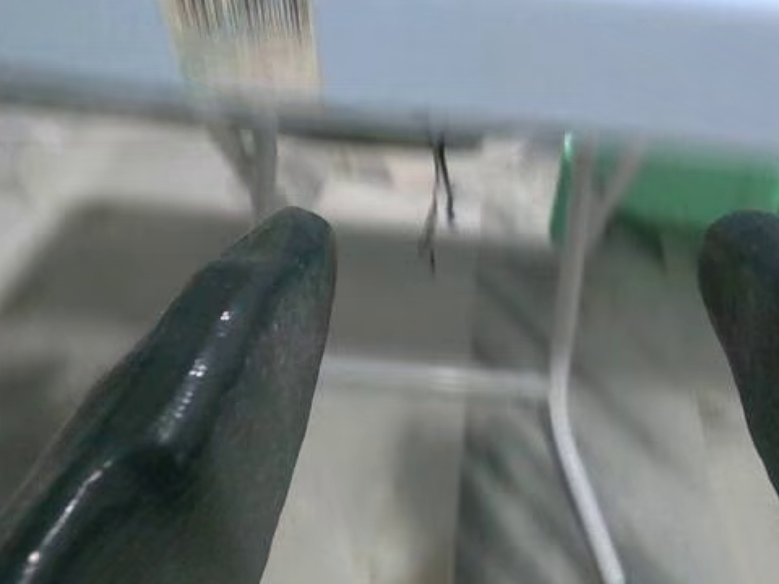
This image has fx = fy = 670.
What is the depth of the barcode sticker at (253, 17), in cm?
14.7
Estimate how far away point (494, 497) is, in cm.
83.2
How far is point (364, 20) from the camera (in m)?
0.14
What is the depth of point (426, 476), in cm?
84.5
